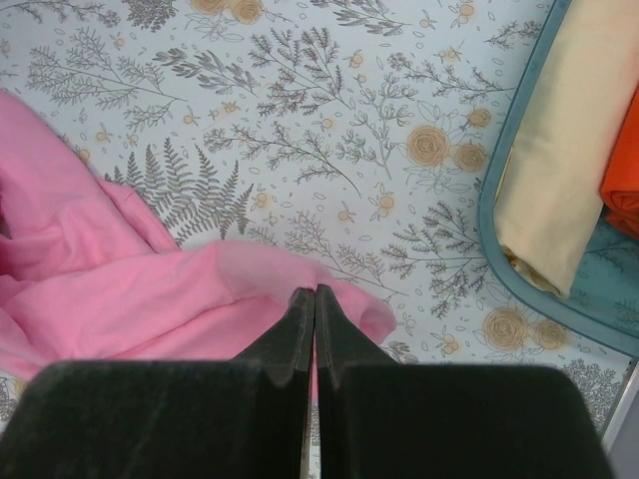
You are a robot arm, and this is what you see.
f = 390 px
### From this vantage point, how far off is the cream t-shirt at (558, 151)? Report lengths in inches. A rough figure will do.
12 inches.

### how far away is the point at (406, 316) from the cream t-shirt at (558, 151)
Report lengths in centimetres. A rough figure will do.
About 18 centimetres apart.

